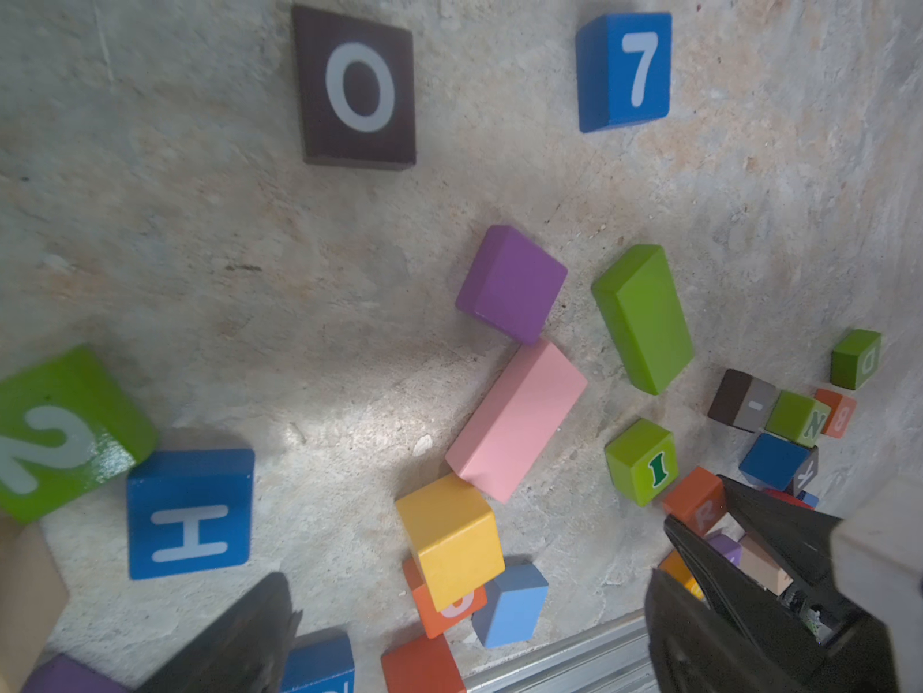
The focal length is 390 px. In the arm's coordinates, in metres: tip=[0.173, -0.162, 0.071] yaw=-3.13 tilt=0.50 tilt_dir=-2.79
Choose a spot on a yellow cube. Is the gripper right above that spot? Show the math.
Yellow cube: pixel (451, 539)
Where the gripper would land: (398, 461)
Gap right in the picture ≈ 0.010 m
Gap up in the picture ≈ -0.016 m
Picture right, in the arm's axes = (cos(yaw), sin(yaw)) = (cos(-3.13), sin(-3.13)) = (-1.000, -0.012)
Picture up, in the arm's axes = (-sin(yaw), cos(yaw)) = (0.012, -1.000)
Move = gap right × picture right + gap up × picture up = 0.010 × (-1.000, -0.012) + (-0.016) × (0.012, -1.000) = (-0.010, 0.016) m
Target = tip + move = (0.173, -0.162) + (-0.010, 0.016) = (0.163, -0.146) m
Distance to move = √((-0.010)² + 0.016²) = 0.019 m
Lined up (within 0.02 m)? 0.019 < 0.02, so yes
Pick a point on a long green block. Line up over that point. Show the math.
Long green block: pixel (644, 317)
Where the gripper would land: (398, 461)
Gap right in the picture ≈ 0.105 m
Gap up in the picture ≈ 0.045 m
Picture right, in the arm's axes = (cos(yaw), sin(yaw)) = (cos(-3.13), sin(-3.13)) = (-1.000, -0.012)
Picture up, in the arm's axes = (-sin(yaw), cos(yaw)) = (0.012, -1.000)
Move = gap right × picture right + gap up × picture up = 0.105 × (-1.000, -0.012) + 0.045 × (0.012, -1.000) = (-0.104, -0.046) m
Target = tip + move = (0.173, -0.162) + (-0.104, -0.046) = (0.069, -0.208) m
Distance to move = √((-0.104)² + (-0.046)²) = 0.114 m
Already lined up (within 0.02 m)? 0.114 ≥ 0.02, so no
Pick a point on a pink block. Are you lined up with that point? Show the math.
Pink block: pixel (517, 419)
Where the gripper would land: (398, 461)
Gap right in the picture ≈ 0.043 m
Gap up in the picture ≈ 0.014 m
Picture right, in the arm's axes = (cos(yaw), sin(yaw)) = (cos(-3.13), sin(-3.13)) = (-1.000, -0.012)
Picture up, in the arm's axes = (-sin(yaw), cos(yaw)) = (0.012, -1.000)
Move = gap right × picture right + gap up × picture up = 0.043 × (-1.000, -0.012) + 0.014 × (0.012, -1.000) = (-0.043, -0.015) m
Target = tip + move = (0.173, -0.162) + (-0.043, -0.015) = (0.130, -0.177) m
Distance to move = √((-0.043)² + (-0.015)²) = 0.046 m
Lined up (within 0.02 m)? 0.046 ≥ 0.02, so no
